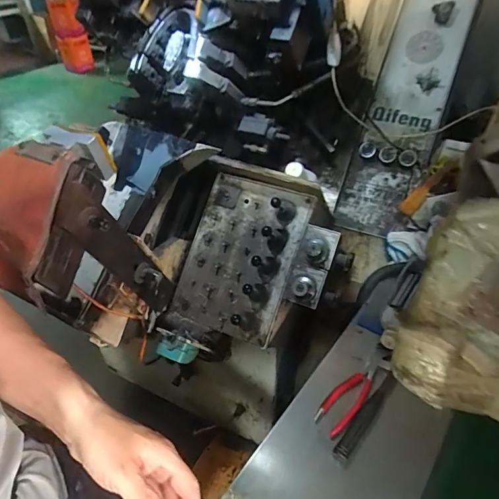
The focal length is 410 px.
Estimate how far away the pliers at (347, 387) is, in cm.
67.7
